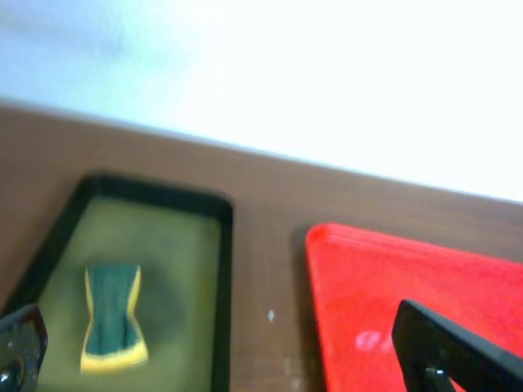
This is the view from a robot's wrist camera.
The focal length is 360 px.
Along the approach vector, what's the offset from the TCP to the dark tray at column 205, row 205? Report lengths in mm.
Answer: For the fingertips to be even with the dark tray at column 205, row 205, the arm must advance 337 mm.
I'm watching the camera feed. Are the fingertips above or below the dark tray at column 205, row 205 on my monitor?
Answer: In the image, the fingertips are below the dark tray at column 205, row 205.
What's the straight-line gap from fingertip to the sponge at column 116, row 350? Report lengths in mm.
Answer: The gap from the gripper tips to the sponge at column 116, row 350 is around 226 mm.
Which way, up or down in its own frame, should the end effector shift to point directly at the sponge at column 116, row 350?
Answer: For pointing at the sponge at column 116, row 350, the required vertical shift in the end effector's frame is down.
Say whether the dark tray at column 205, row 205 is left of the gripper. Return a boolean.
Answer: true
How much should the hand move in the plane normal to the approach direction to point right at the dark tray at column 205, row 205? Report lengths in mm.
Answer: Aligning the claw with the dark tray at column 205, row 205 in gripper coordinates takes 22 mm left and 140 mm down.
